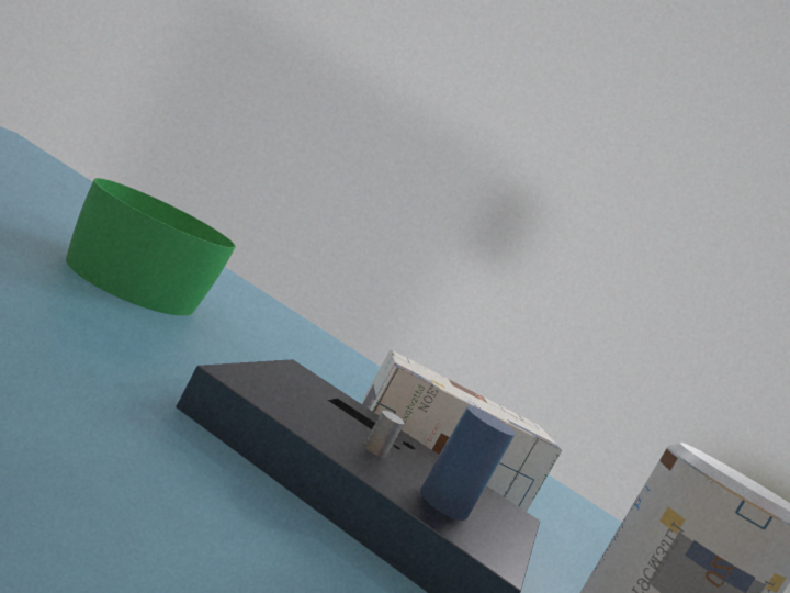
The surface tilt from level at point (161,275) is 84 degrees.
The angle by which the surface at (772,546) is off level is 90 degrees.
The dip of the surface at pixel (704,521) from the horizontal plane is 90 degrees.
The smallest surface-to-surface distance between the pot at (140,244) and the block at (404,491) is 11.3 centimetres.
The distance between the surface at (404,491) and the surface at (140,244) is 28.0 centimetres.
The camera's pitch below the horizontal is 5 degrees.
